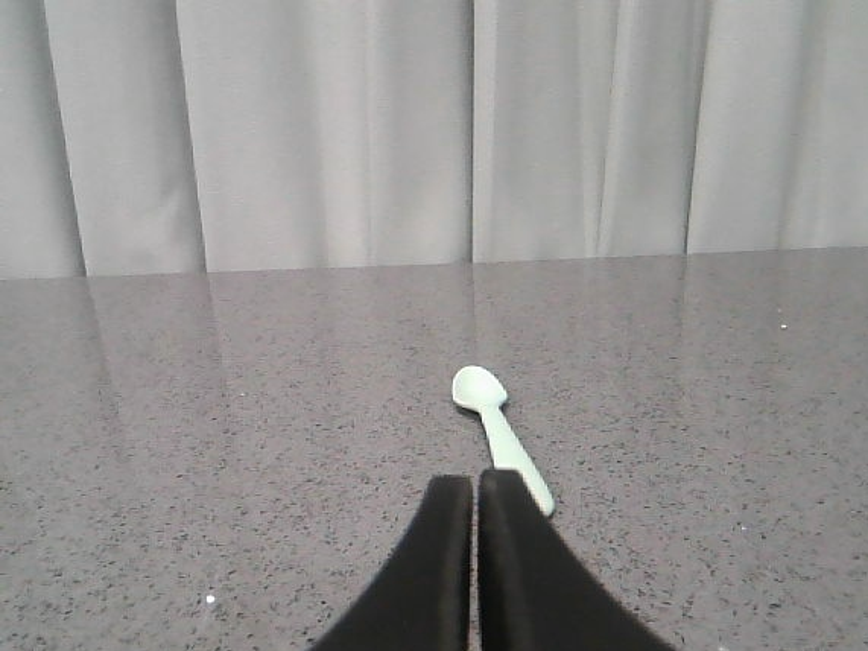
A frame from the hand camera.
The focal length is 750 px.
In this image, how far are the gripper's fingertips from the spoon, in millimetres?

Approx. 333mm

